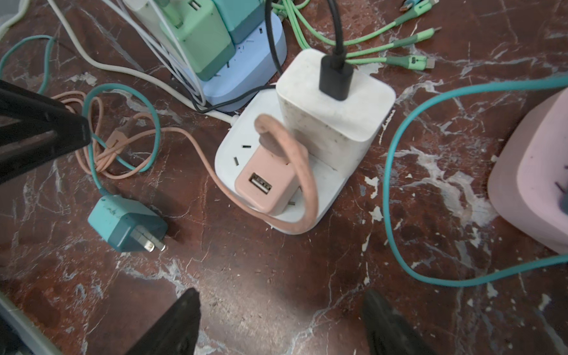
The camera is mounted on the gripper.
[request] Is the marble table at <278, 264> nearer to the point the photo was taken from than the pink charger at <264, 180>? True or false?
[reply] False
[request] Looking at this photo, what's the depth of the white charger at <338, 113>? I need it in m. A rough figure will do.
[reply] 0.10 m
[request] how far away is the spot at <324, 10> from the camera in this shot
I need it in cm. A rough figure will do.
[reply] 23 cm
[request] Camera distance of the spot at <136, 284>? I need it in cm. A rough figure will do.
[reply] 20 cm
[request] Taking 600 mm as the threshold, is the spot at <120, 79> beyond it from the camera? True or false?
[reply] False
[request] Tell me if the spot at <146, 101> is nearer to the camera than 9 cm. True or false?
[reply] False
